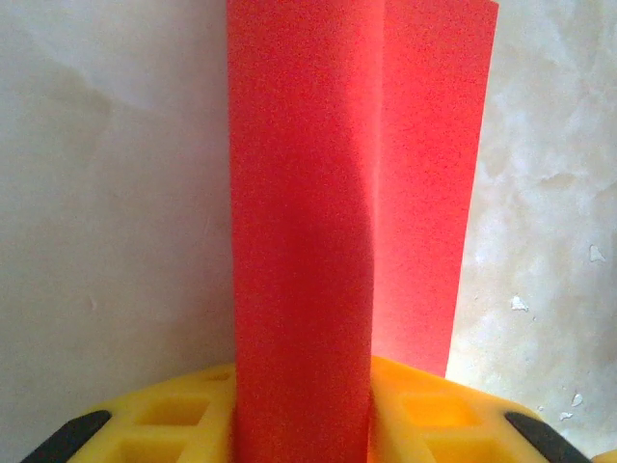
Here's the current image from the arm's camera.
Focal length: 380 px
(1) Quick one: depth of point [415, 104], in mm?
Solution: Around 96mm.
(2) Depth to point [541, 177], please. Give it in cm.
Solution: Around 13.2cm.
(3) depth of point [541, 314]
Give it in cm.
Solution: I'd estimate 14.9cm.
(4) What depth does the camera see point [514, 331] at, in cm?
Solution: It's 14.2cm away.
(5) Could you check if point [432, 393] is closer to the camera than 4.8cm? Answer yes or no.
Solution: no
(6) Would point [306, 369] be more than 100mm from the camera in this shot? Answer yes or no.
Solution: no
